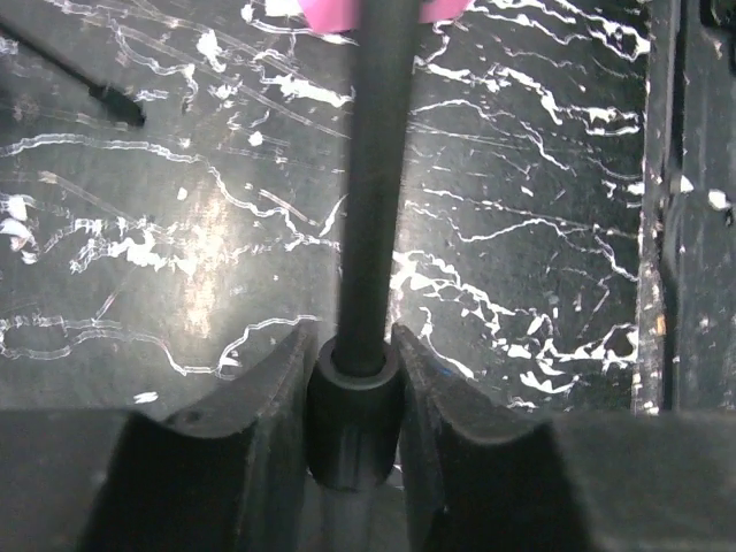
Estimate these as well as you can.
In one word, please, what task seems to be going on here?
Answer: Grasping
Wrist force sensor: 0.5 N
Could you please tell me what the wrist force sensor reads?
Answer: It reads 0.5 N
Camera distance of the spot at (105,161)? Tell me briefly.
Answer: Its depth is about 22 cm.
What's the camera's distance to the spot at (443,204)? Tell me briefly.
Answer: Roughly 27 cm.
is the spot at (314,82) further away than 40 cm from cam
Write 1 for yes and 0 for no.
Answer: 0
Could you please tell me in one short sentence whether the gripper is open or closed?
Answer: The gripper is closed around a dark pole.
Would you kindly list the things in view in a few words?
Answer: Gripper jaws, dark poles, pink object, black-and-white marbled surface
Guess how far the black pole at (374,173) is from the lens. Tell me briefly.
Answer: It's about 9 cm away.
